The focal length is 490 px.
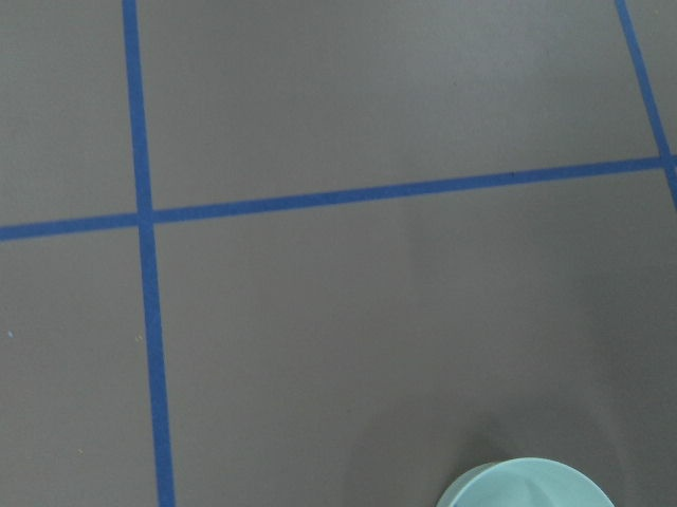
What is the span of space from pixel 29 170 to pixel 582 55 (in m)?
0.426

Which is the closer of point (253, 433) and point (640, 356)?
point (253, 433)

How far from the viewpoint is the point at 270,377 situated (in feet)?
1.056

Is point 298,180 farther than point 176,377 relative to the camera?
Yes

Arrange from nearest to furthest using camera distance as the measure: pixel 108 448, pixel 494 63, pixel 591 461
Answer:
1. pixel 108 448
2. pixel 591 461
3. pixel 494 63

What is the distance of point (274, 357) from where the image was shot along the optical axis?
0.325 m

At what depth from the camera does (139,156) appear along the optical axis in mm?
339

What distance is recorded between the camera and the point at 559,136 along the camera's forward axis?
1.254ft

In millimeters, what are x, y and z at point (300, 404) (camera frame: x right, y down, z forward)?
(-25, 97, 321)

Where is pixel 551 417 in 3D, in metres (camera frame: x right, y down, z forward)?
(0.148, 0.112, 0.340)

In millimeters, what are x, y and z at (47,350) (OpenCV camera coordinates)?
(-183, 60, 308)

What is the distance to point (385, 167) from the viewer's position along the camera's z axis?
36.0 cm

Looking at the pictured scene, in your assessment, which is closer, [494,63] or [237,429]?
[237,429]

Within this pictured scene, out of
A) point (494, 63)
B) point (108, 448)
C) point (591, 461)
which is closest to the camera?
point (108, 448)

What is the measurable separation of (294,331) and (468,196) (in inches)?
6.31

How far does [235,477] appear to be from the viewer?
308mm

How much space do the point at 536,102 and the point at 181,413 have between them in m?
0.345

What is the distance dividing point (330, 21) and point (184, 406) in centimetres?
29.8

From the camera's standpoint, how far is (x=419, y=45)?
38.3 cm

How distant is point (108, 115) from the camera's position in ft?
1.120

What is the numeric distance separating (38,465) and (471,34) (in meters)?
0.428

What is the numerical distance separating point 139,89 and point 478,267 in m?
0.274

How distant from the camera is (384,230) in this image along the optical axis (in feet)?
1.150
